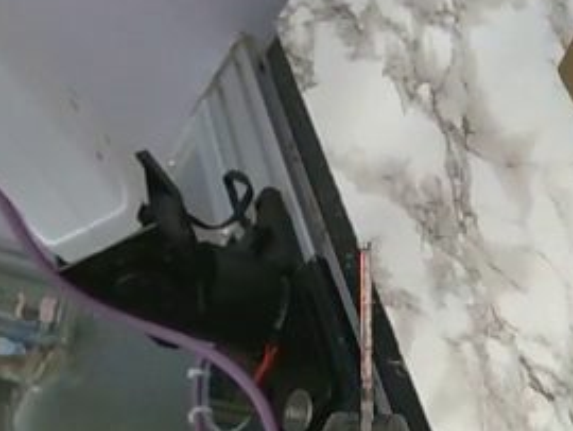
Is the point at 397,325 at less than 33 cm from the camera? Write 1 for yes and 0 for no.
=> 0
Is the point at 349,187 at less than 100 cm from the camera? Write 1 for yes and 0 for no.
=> 1
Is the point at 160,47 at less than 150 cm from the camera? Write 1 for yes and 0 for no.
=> 1
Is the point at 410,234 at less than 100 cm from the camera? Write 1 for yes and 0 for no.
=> 1
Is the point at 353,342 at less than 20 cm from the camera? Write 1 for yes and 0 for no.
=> 0
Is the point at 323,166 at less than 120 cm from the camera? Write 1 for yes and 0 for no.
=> 1
